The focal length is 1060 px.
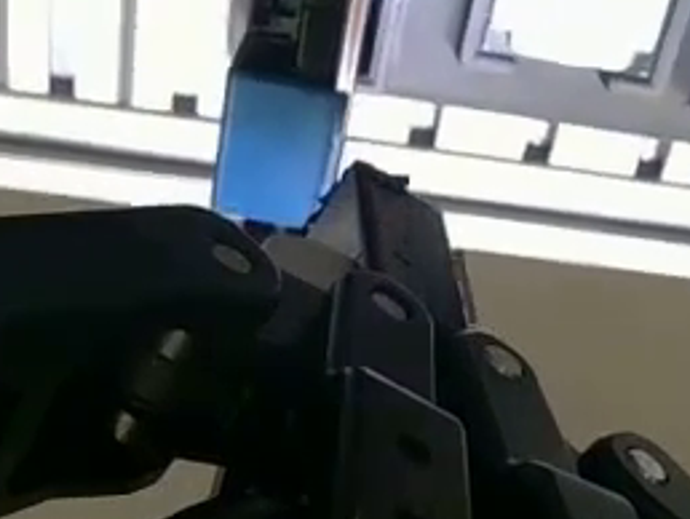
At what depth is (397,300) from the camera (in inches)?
4.86

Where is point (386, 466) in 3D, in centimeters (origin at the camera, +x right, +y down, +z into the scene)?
(0.4, 1.8, 8.9)

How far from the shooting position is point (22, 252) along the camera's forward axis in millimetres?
97

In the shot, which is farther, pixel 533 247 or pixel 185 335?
pixel 533 247

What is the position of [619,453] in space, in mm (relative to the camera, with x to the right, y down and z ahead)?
(30, 21, 115)

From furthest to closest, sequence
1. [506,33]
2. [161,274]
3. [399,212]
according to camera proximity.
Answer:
[506,33]
[399,212]
[161,274]

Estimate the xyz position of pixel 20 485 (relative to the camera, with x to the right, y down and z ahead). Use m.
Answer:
(-0.030, 0.021, 0.099)

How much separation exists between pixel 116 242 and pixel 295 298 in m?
0.024

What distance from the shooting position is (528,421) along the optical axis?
0.380 ft

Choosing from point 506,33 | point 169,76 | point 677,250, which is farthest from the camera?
point 677,250

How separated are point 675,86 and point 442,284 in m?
0.217

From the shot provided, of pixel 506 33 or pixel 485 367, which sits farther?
pixel 506 33

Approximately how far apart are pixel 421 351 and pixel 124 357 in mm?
32

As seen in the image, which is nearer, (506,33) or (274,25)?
(274,25)

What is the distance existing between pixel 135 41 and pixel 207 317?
252mm

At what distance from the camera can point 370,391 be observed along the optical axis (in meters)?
0.098

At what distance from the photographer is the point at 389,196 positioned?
158 millimetres

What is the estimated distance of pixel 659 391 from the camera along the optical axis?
4.624ft

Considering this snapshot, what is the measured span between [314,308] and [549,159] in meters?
0.251

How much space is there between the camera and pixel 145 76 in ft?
1.128

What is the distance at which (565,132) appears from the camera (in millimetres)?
350

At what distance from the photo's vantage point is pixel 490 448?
0.359ft
